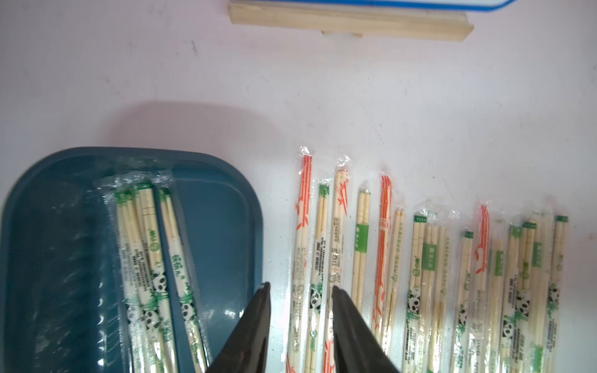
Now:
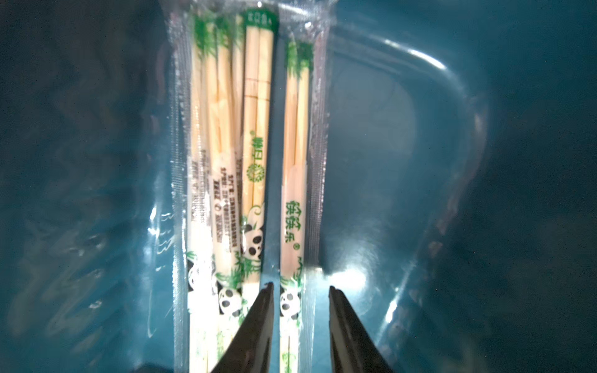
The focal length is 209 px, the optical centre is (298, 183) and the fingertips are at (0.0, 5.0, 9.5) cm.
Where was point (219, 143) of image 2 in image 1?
[133, 238]
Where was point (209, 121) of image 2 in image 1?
[127, 230]
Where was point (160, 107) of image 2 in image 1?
[102, 231]
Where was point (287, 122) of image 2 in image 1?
[165, 220]
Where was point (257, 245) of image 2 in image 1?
[163, 283]
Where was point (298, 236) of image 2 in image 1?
[182, 271]
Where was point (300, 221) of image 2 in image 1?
[182, 263]
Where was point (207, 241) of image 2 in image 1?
[133, 292]
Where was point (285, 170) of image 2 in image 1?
[169, 241]
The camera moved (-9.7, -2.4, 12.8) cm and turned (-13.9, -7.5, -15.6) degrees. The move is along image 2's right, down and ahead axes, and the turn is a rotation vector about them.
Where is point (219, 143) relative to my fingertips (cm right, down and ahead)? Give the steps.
Same point in image 1: (133, 238)
Lens distortion: small
Corrected for the turn = (133, 238) rotated by (13.9, 7.5, 15.6) degrees = (173, 146)
Disparity in x = 173 - 219 = -46 px
Pixels from centre = 173 - 298 = -125 px
Depth = (focal length × move right - pixels from centre × move ahead) / disparity = (209 × (-9.7) - (-125) × 12.8) / (-46) = (-2027.3 - (-1600)) / (-46) = -427.3 / (-46) = 9.3 cm
Right of the camera = (x - centre x) × depth / focal length = (219 - 298) × 9.3 / 209 = -3.5 cm
Down from the camera = (y - centre y) × depth / focal length = (143 - 183) × 9.3 / 209 = -1.8 cm
Offset = (right, down, depth) - fingertips = (-3.5, -1.8, 9.3) - (0.0, 5.0, 9.5) = (-3.5, -6.8, -0.2) cm
Would the fingertips close on that exact spot? no
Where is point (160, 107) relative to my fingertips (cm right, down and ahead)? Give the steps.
Same point in image 1: (102, 231)
Lens distortion: small, but non-square pixels can throw off triangulation
Depth by eye ≈ 9.2 cm
Right of the camera ≈ -6.1 cm
Down from the camera ≈ -3.1 cm
Offset = (right, down, depth) - fingertips = (-6.1, -3.1, 9.2) - (0.0, 5.0, 9.5) = (-6.1, -8.1, -0.3) cm
Would the fingertips close on that exact spot? no
